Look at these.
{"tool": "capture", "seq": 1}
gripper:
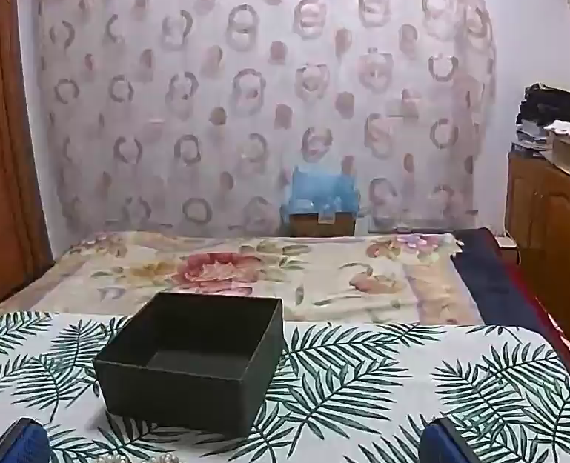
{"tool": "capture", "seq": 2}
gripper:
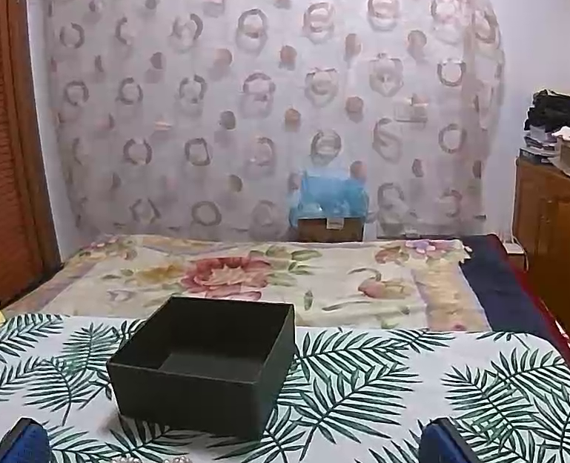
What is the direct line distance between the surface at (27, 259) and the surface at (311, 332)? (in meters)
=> ~1.23 metres.
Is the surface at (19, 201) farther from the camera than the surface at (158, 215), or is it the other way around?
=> The surface at (158, 215).
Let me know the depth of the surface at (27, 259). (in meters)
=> ~1.33 metres.
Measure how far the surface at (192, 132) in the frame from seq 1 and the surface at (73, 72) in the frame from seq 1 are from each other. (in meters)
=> ~0.73 metres.
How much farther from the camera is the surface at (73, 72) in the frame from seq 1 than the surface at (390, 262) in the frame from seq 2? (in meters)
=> 0.70 metres.
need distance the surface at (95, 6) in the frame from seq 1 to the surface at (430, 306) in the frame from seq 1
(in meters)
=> ~2.10 metres.
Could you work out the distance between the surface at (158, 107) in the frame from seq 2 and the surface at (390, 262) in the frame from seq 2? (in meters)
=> ~1.43 metres.
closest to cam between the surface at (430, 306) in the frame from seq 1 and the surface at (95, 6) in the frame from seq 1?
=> The surface at (430, 306) in the frame from seq 1.
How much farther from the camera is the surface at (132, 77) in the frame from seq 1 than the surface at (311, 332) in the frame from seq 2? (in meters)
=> 1.65 metres.
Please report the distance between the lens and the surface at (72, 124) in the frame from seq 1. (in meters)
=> ~2.19 metres.
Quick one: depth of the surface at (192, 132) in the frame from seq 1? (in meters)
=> ~2.20 metres.
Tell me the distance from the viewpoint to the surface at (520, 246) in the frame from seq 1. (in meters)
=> ~2.05 metres.
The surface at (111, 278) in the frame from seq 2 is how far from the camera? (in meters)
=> ~1.30 metres.
